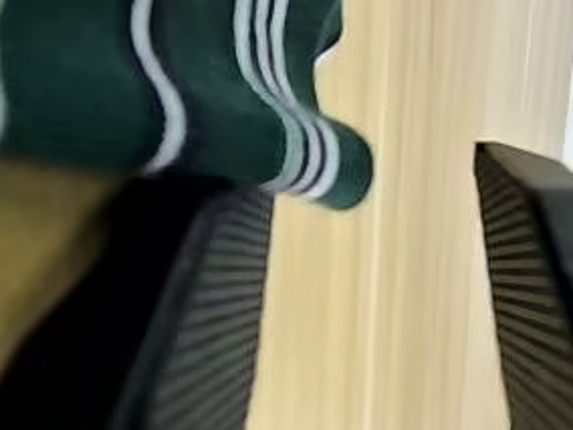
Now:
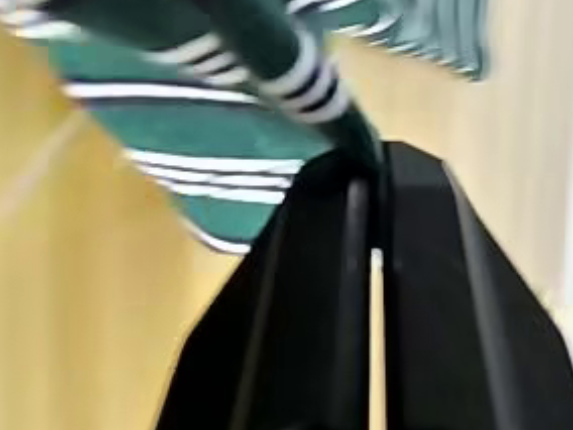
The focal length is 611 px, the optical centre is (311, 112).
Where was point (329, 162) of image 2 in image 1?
on the gripper
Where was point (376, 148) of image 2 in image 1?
on the gripper
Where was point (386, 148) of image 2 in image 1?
on the gripper
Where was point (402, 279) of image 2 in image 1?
on the gripper
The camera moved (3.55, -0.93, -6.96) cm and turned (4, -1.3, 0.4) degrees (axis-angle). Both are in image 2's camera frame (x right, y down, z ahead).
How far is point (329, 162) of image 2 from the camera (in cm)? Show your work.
Same point in image 1: it moves with the camera, so can't triangulate
Depth ≈ 8.5 cm
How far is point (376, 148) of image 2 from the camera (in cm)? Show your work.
Same point in image 1: it moves with the camera, so can't triangulate
Depth ≈ 9.0 cm
